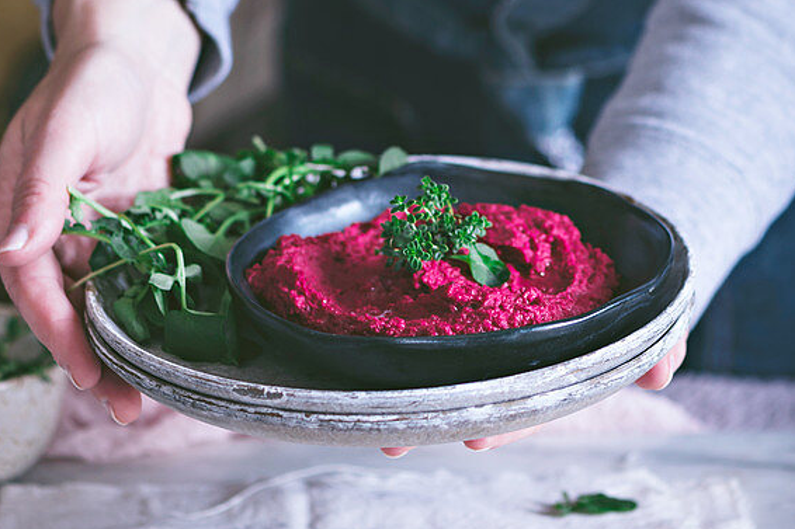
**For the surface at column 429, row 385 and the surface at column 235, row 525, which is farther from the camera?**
The surface at column 235, row 525.

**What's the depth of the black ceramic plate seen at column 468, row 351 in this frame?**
64.3 centimetres.

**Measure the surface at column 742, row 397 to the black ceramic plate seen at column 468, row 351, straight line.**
44.4 centimetres.

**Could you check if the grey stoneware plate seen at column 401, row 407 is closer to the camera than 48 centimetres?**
No.

